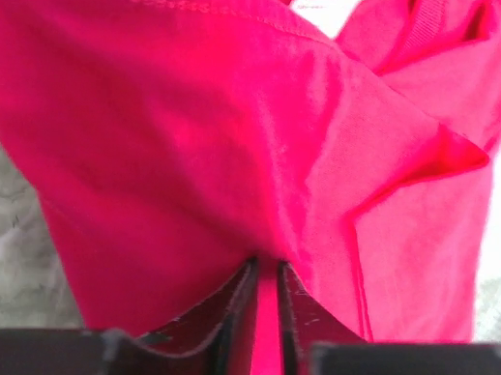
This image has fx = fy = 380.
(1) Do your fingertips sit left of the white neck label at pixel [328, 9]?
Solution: Yes
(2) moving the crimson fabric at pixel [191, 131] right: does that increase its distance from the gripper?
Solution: No
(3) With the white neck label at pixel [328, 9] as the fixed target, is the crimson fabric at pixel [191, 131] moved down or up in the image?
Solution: up
